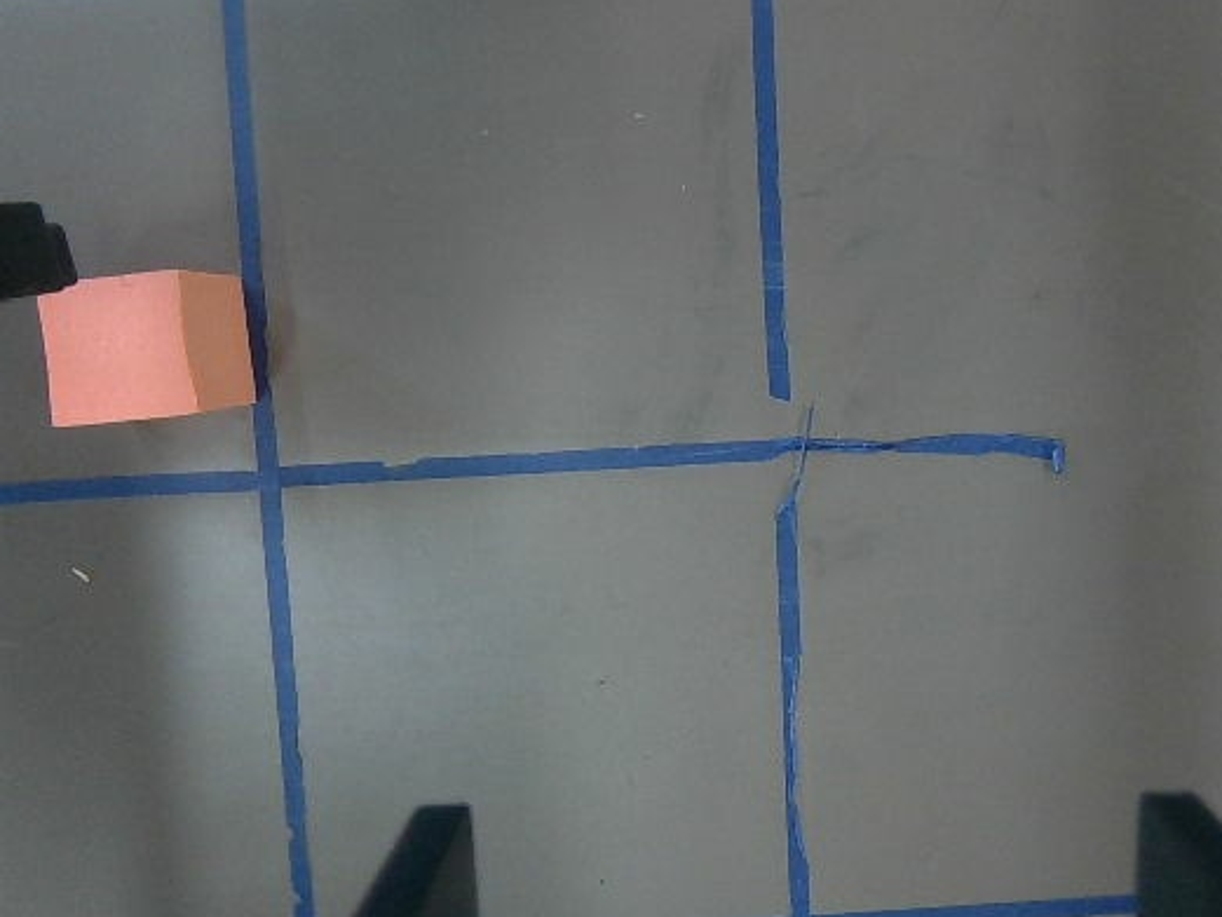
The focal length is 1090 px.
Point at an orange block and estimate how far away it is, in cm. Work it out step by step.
Pixel: (146, 345)
Edges: (138, 276), (153, 416)
Apparent span = √((153 − 138)² + (416 − 276)²) = 141 px
Actual span ≈ 5.7 cm
Depth = focal length × actual span / apparent span = 1090 × 5.7 / 141 = 44.1 cm
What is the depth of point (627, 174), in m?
0.50
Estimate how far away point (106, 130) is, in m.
0.49
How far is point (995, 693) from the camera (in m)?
0.53
